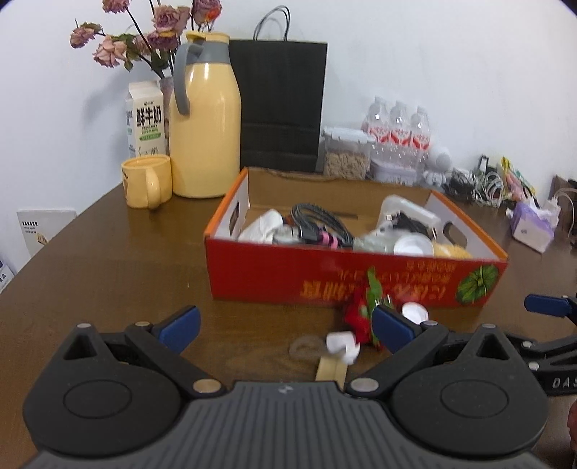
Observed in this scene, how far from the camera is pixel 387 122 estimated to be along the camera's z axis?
0.622 m

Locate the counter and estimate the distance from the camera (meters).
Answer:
(108, 271), 0.275 meters

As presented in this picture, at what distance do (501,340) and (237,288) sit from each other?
216 mm

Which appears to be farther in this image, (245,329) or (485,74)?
(485,74)

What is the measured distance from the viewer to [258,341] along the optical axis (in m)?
0.217

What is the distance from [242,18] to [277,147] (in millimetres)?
370

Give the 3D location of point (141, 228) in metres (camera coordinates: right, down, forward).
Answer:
(-0.221, -0.020, 0.367)

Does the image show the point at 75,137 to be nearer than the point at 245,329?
No

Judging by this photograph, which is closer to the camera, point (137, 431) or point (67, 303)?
point (137, 431)

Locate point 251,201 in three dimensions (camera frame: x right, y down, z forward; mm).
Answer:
(-59, -66, 438)

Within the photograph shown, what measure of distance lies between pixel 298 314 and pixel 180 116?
37.3 centimetres

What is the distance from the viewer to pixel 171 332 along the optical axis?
10.4 centimetres

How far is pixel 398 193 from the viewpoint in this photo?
423mm

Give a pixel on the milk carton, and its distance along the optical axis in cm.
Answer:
(145,119), 46.6 cm

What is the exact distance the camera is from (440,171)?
2.159 ft

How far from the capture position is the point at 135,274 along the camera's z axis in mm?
276

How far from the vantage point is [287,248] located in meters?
0.218

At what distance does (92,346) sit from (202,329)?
0.523 ft

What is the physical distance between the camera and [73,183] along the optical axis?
2.266 feet
